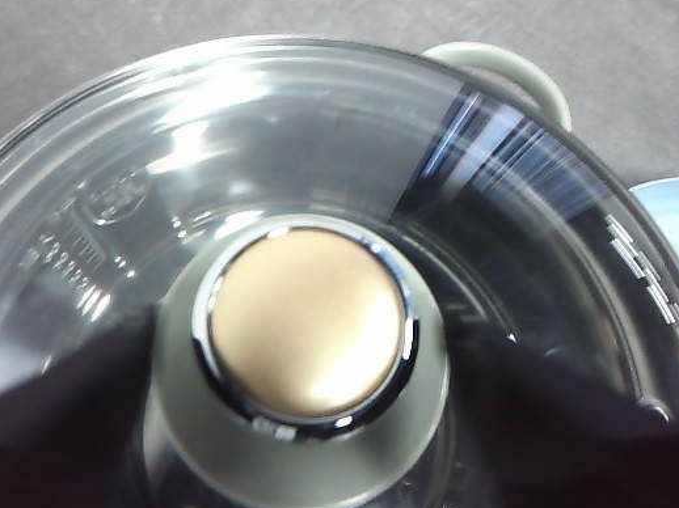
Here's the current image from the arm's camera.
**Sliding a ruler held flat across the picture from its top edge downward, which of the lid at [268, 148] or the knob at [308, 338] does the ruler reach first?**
the lid

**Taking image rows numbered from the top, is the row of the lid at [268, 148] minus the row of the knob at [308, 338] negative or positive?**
negative

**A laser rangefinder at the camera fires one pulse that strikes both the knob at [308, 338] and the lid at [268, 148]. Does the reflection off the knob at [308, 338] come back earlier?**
yes

